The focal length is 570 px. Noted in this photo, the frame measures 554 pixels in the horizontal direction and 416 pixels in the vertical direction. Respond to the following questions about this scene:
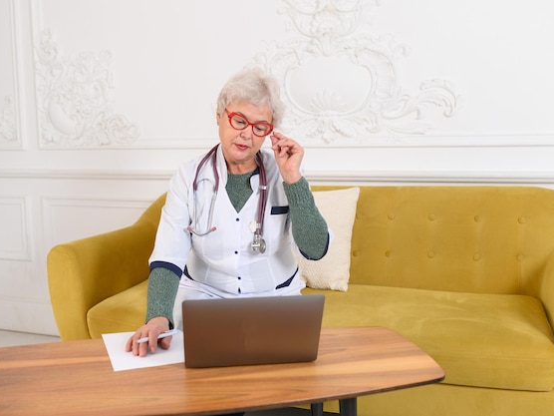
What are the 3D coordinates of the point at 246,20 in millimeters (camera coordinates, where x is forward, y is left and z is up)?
(2959, 157, 967)

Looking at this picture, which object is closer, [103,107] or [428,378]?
[428,378]

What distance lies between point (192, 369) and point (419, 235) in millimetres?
1527

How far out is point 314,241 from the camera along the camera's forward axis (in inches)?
65.9

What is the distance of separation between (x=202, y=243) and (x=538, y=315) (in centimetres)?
124

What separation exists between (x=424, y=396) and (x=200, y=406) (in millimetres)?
1069

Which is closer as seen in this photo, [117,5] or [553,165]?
[553,165]

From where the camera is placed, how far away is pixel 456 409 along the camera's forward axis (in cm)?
186

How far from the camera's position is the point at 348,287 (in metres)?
2.48

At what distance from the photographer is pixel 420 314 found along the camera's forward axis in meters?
2.07

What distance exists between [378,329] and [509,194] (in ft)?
4.21

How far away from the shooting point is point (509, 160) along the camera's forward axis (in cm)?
264

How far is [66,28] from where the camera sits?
130 inches

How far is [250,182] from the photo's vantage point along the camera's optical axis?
177cm

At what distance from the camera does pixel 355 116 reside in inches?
111

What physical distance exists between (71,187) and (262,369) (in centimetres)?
251

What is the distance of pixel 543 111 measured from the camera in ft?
8.47

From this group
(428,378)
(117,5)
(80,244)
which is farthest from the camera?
(117,5)

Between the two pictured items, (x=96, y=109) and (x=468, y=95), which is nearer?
(x=468, y=95)

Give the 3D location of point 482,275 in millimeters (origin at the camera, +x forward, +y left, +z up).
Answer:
(2415, -872, -287)

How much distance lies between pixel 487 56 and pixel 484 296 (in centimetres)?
110

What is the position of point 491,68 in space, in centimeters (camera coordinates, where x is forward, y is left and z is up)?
(262, -99, 64)

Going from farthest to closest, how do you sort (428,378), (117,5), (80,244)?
1. (117,5)
2. (80,244)
3. (428,378)
